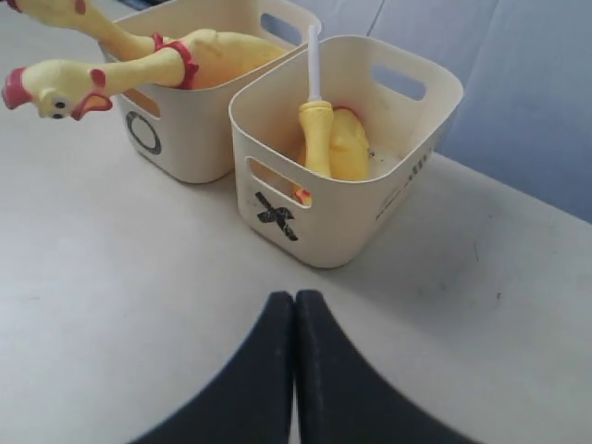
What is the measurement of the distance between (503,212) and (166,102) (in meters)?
0.42

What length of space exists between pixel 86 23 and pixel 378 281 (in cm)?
39.9

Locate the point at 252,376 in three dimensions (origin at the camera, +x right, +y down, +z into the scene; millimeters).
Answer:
(-7, 29, 77)

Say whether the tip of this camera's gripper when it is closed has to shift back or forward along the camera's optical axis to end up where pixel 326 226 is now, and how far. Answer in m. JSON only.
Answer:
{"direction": "forward", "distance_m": 0.307}

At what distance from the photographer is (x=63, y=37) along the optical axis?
775 mm

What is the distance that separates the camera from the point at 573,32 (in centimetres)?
56.8

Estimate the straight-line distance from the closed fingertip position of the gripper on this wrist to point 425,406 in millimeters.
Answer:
335

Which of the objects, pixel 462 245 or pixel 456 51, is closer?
pixel 462 245

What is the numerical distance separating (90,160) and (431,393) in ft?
1.55

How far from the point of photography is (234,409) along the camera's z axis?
2.65 inches

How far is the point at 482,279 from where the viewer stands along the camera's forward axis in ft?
1.64

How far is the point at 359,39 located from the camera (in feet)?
1.85

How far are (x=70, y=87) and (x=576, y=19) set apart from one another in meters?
0.57

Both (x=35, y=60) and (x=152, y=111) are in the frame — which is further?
(x=35, y=60)

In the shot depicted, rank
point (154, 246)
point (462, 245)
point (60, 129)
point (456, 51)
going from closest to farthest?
point (154, 246) < point (462, 245) < point (60, 129) < point (456, 51)

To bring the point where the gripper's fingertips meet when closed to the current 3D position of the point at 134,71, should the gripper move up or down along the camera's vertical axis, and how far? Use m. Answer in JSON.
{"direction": "up", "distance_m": 0.150}

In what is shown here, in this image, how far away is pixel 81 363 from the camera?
404 mm

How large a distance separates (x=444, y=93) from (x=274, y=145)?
0.663ft

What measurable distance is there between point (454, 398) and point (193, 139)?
1.177ft

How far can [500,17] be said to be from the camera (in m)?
0.61

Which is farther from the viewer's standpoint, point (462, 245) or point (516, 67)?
point (516, 67)

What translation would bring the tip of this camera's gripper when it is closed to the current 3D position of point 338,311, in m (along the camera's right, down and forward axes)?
(0.042, 0.076, 0.339)

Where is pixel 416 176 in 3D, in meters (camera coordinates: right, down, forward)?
(0.145, -0.031, 0.542)

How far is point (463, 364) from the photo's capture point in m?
0.43

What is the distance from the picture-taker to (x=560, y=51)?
23.24 inches

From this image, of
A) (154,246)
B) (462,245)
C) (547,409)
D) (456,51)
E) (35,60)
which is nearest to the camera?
(547,409)

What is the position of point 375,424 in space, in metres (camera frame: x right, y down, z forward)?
(0.011, 0.030, 0.062)
